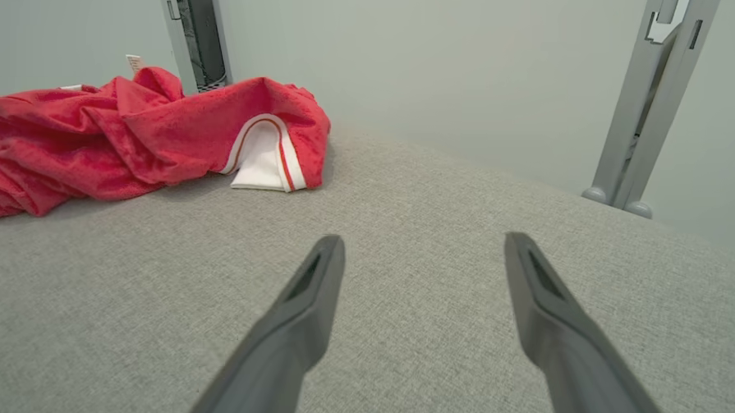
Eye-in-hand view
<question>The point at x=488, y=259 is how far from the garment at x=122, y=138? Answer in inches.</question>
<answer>12</answer>
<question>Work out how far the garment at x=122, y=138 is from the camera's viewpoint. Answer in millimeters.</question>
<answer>346</answer>
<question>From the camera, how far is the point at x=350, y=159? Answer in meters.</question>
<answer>0.41</answer>
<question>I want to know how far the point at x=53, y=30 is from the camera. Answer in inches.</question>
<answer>29</answer>
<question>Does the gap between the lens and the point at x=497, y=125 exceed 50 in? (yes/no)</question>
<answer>no</answer>
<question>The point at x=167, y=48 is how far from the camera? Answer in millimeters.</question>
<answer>860</answer>
